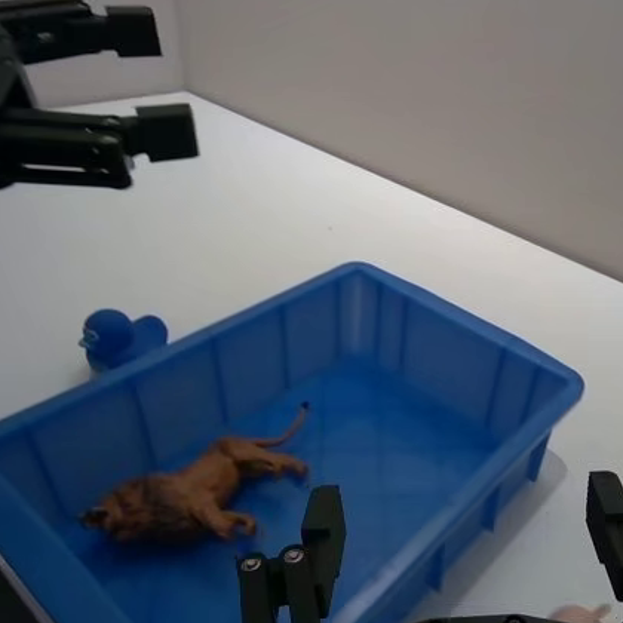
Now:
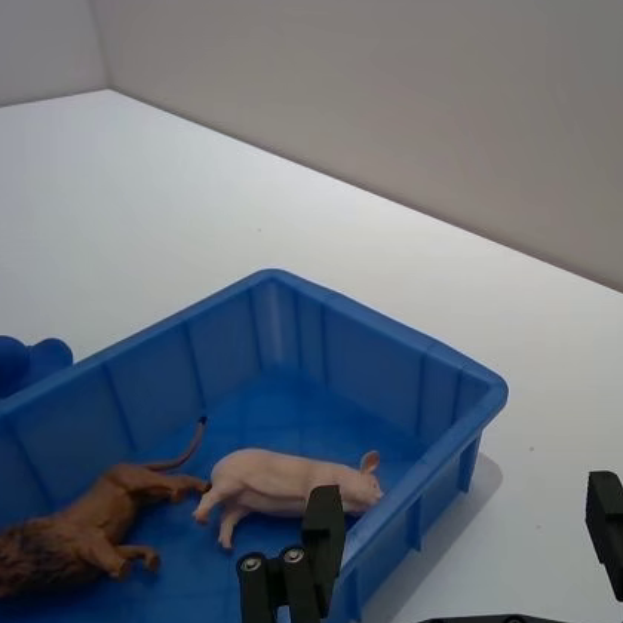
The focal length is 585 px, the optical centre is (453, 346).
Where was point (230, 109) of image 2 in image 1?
[303, 114]
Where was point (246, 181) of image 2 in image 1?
[318, 183]
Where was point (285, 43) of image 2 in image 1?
[363, 55]
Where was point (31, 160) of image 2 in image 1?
hidden
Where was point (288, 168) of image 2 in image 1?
[356, 173]
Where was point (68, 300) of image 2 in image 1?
[160, 283]
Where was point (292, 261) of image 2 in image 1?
[363, 260]
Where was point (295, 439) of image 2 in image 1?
[373, 423]
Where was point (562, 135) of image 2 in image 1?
out of view
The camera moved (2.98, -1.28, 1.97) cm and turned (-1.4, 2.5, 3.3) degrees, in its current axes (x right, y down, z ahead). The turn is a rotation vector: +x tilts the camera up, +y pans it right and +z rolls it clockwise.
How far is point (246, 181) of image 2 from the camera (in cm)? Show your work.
In image 1: (318, 183)
Lens distortion: small
Without the rotation = (318, 183) rotated by (1.4, -2.5, -3.3) degrees = (280, 174)
Disparity in x = 280 - 246 = 34 px
Pixels from centre = 280 - 453 = -173 px
Depth = (focal length * move right - pixels from centre * move ahead) / disparity = (585 * 2.98 - (-173) * 1.97) / 34 = (1743.3 - (-340.81)) / 34 = 2084.11 / 34 = 61.3 cm
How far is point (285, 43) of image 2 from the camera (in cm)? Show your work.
In image 1: (363, 55)
Lens distortion: small
Without the rotation = (363, 55) rotated by (1.4, -2.5, -3.3) degrees = (318, 41)
Disparity in x = 318 - 285 = 33 px
Pixels from centre = 318 - 453 = -135 px
Depth = (focal length * move right - pixels from centre * move ahead) / disparity = (585 * 2.98 - (-135) * 1.97) / 33 = (1743.3 - (-265.95)) / 33 = 2009.25 / 33 = 60.9 cm
